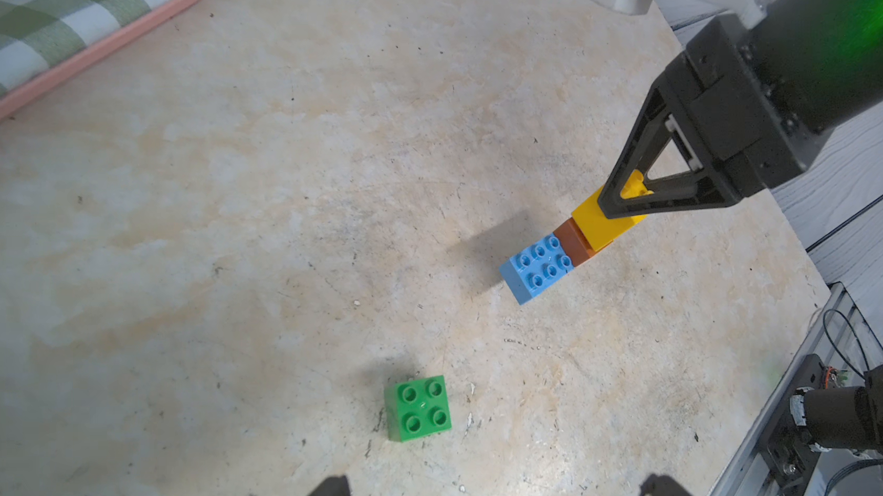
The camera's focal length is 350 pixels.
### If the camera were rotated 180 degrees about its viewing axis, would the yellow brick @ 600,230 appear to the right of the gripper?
No

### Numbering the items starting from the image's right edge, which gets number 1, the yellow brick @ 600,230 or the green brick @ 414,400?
The yellow brick

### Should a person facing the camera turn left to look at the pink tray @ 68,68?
No

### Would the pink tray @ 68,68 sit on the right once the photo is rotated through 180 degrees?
Yes

